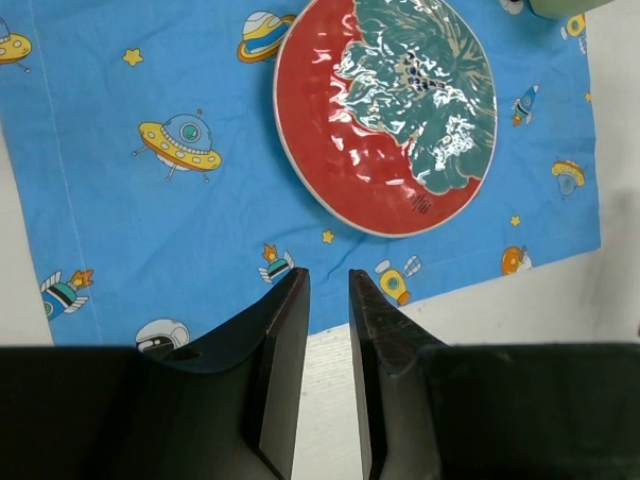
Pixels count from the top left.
Prompt: Straight-line distance, gripper fingertips to the placemat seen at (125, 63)?
1) 8 centimeters
2) 24 centimeters
3) 16 centimeters
4) 11 centimeters
Response: 2

Prompt: Relative to where the hand is now, is the plate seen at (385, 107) left or right?
1) right
2) left
Response: 1

Prompt: What's the distance from my viewpoint to the plate?
1) 333 centimeters
2) 75 centimeters
3) 36 centimeters
4) 158 centimeters
Response: 3

